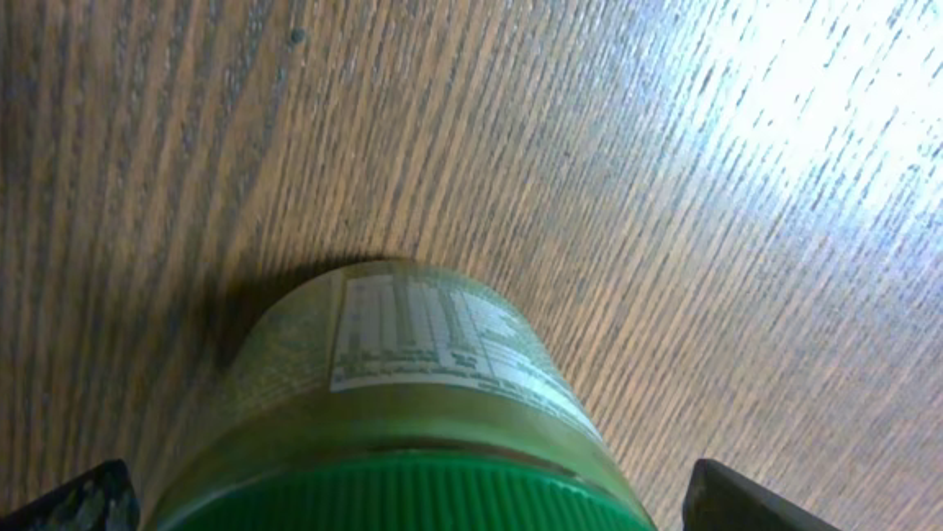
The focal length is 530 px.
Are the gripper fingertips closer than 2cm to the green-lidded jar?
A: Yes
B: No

B

